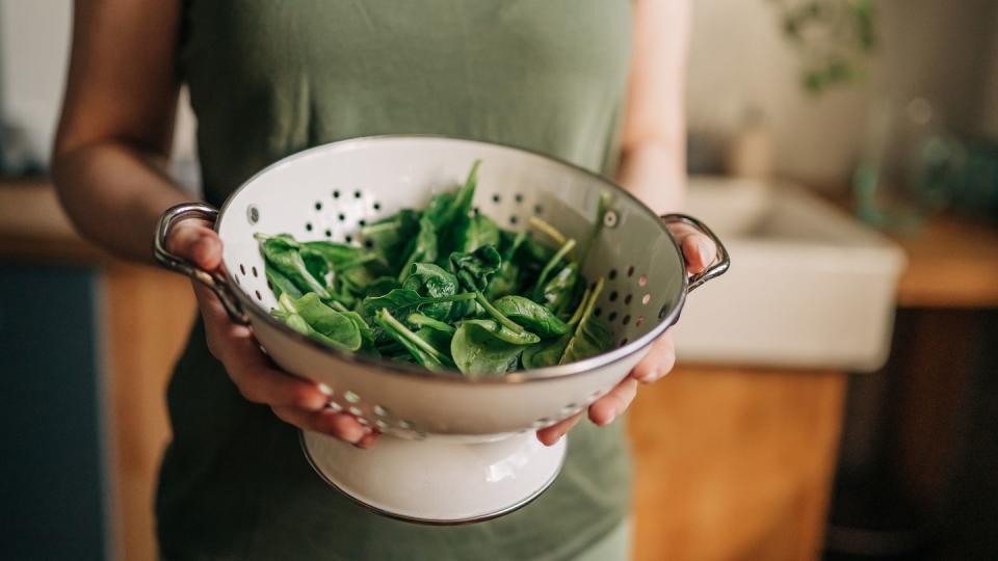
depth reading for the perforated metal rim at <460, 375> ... 0.595 m.
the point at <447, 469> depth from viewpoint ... 0.711 m.
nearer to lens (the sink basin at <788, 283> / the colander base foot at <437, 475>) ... The colander base foot.
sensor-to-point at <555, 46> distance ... 0.839 m.
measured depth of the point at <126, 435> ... 1.562 m.
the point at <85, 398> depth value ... 1.525 m.
